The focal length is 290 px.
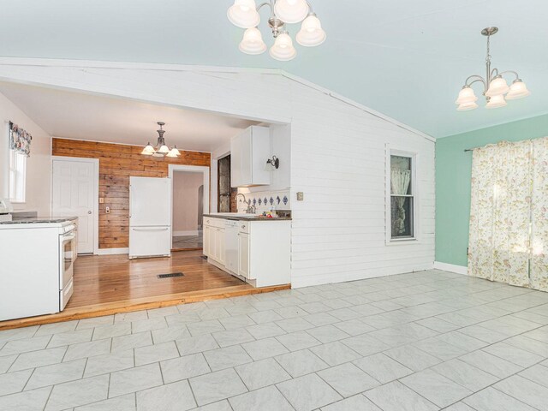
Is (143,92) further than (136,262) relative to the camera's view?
No

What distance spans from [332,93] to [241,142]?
5.41ft

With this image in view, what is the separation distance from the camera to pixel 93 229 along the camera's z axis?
6398 millimetres

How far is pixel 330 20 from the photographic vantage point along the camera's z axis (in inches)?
107

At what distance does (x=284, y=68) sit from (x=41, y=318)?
3871 mm

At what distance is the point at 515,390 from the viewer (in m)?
1.81

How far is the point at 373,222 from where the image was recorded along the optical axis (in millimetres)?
4719

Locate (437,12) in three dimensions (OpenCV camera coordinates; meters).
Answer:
(1.40, -1.65, 2.50)

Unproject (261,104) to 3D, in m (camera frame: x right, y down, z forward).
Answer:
(-0.16, -1.35, 3.88)

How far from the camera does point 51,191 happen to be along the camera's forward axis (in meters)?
6.08

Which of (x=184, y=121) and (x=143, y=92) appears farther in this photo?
(x=184, y=121)

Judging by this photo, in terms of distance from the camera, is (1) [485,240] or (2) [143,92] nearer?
(2) [143,92]

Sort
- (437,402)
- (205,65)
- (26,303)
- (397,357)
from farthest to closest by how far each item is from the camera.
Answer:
(205,65), (26,303), (397,357), (437,402)

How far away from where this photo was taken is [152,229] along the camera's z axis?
6.07 m

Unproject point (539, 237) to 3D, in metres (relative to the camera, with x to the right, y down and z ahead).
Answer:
(3.60, 0.43, 3.96)

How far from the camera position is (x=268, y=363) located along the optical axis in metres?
2.09

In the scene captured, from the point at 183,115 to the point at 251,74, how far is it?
1.35 meters

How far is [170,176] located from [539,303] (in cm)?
684

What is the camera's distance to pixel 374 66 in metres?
3.50

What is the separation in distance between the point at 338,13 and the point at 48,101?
3982mm

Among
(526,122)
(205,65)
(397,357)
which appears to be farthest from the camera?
(526,122)

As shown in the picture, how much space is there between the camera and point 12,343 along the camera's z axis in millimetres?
2371

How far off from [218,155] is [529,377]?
6.27 m
